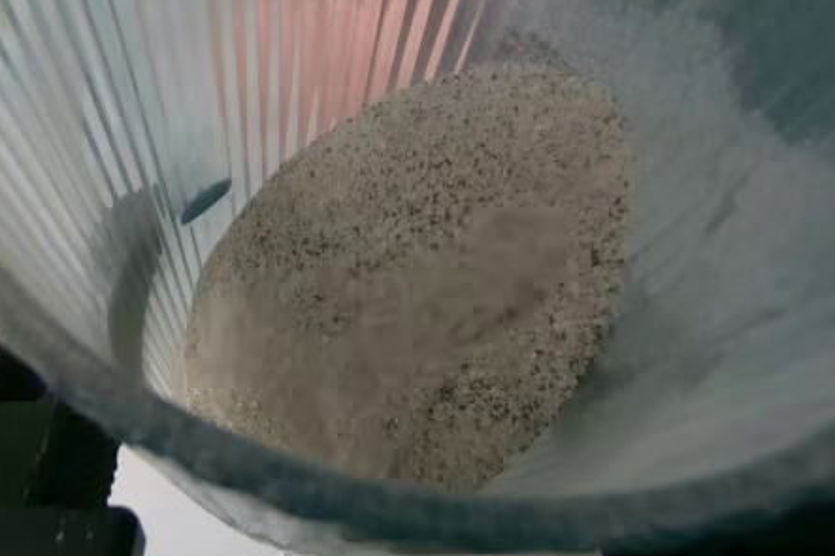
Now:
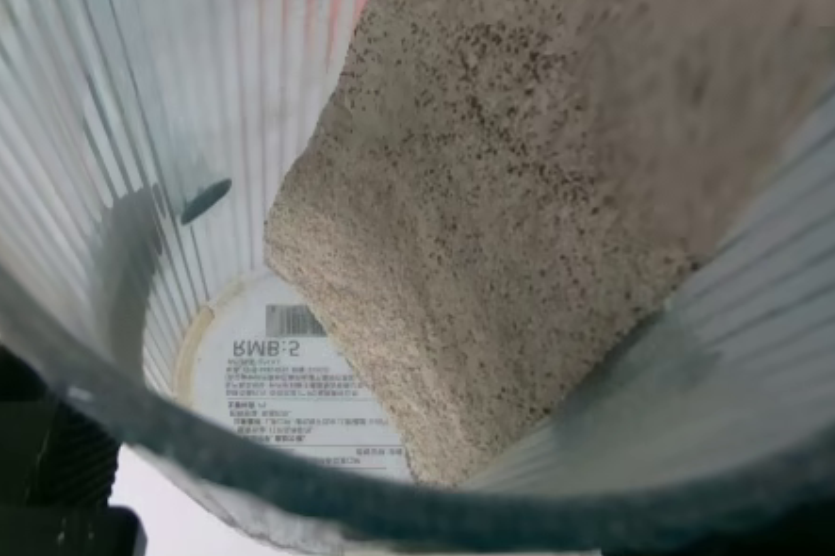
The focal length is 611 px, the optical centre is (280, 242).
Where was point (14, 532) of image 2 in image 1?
on the gripper
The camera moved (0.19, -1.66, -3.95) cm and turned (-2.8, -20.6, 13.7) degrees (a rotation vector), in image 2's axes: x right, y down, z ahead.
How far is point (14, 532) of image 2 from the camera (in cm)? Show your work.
Same point in image 1: it moves with the camera, so can't triangulate
Estimated depth ≈ 6.1 cm
